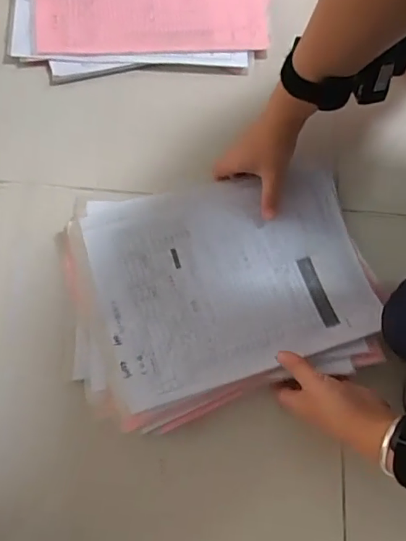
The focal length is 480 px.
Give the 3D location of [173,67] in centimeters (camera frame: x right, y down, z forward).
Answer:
(-3.5, -26.3, 65.0)

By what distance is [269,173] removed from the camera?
1.717 ft

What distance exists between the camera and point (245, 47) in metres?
0.664

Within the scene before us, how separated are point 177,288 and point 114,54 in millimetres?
323

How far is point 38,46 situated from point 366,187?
1.511 feet

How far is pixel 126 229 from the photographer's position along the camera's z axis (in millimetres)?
560

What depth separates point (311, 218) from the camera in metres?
0.576

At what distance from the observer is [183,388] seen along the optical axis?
0.493 m

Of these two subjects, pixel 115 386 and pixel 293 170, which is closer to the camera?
pixel 115 386

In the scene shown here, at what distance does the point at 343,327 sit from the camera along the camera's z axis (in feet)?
1.726

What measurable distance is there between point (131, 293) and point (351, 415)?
10.43 inches

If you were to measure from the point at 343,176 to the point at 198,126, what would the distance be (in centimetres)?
21.3

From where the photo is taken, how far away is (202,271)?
55.8cm

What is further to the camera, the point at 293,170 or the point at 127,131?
the point at 127,131

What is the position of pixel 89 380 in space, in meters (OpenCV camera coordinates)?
(-0.118, 0.119, 0.517)

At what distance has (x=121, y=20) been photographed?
0.653 meters

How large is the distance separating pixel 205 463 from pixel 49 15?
1.985ft

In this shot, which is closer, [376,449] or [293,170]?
[376,449]

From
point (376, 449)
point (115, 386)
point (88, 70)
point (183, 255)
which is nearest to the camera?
point (376, 449)

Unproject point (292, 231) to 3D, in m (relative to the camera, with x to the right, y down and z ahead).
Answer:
(0.108, -0.043, 0.568)

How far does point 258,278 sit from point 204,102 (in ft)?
0.898

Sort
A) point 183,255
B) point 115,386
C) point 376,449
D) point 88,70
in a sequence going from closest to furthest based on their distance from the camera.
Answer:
1. point 376,449
2. point 115,386
3. point 183,255
4. point 88,70

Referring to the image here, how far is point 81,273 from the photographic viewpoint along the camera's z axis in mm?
550
